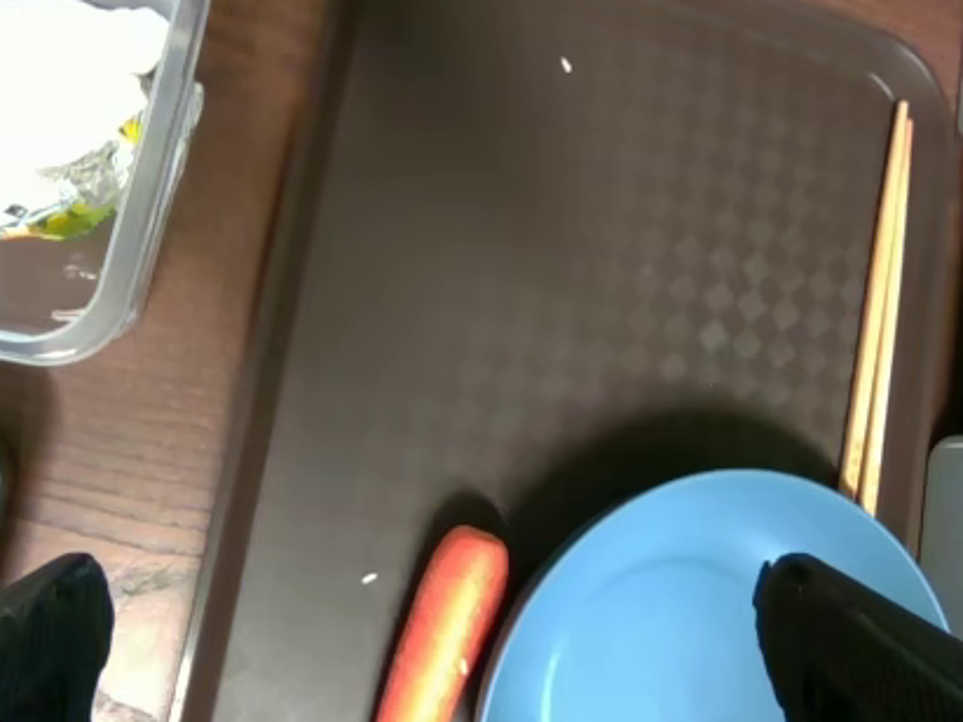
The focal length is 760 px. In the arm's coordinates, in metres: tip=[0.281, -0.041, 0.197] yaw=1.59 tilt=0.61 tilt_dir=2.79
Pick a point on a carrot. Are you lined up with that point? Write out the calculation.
Carrot: pixel (462, 587)
Going straight down, the gripper lands at: (302, 471)
Offset right in the image ≈ 0.056 m
Offset up in the image ≈ -0.040 m
Image right, in the arm's axes = (cos(yaw), sin(yaw)) = (cos(1.59), sin(1.59)) = (-0.019, 1.000)
Image up, in the arm's axes = (-sin(yaw), cos(yaw)) = (-1.000, -0.019)
Move = offset right · image right + offset up · image up = 0.056 · (-0.019, 1.000) + (-0.040) · (-1.000, -0.019) = (0.039, 0.057) m
Goal = tip + move = (0.281, -0.041) + (0.039, 0.057) = (0.320, 0.016) m
Distance to move = √(0.039² + 0.057²) = 0.069 m
Lined up (within 0.02 m)? 0.069 ≥ 0.02, so no
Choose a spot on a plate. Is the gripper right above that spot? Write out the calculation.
Plate: pixel (629, 666)
Going straight down, the gripper lands at: (302, 471)
Offset right in the image ≈ 0.135 m
Offset up in the image ≈ -0.081 m
Image right, in the arm's axes = (cos(yaw), sin(yaw)) = (cos(1.59), sin(1.59)) = (-0.019, 1.000)
Image up, in the arm's axes = (-sin(yaw), cos(yaw)) = (-1.000, -0.019)
Move = offset right · image right + offset up · image up = 0.135 · (-0.019, 1.000) + (-0.081) · (-1.000, -0.019) = (0.078, 0.137) m
Goal = tip + move = (0.281, -0.041) + (0.078, 0.137) = (0.359, 0.096) m
Distance to move = √(0.078² + 0.137²) = 0.158 m
Lined up (within 0.02 m)? 0.158 ≥ 0.02, so no
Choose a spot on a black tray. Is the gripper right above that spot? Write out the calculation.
Black tray: pixel (561, 324)
Going straight down, the gripper lands at: (302, 471)
Offset right in the image ≈ 0.105 m
Offset up in the image ≈ 0.060 m
Image right, in the arm's axes = (cos(yaw), sin(yaw)) = (cos(1.59), sin(1.59)) = (-0.019, 1.000)
Image up, in the arm's axes = (-sin(yaw), cos(yaw)) = (-1.000, -0.019)
Move = offset right · image right + offset up · image up = 0.105 · (-0.019, 1.000) + 0.060 · (-1.000, -0.019) = (-0.062, 0.104) m
Goal = tip + move = (0.281, -0.041) + (-0.062, 0.104) = (0.219, 0.063) m
Distance to move = √((-0.062)² + 0.104²) = 0.121 m
Lined up (within 0.02 m)? 0.121 ≥ 0.02, so no
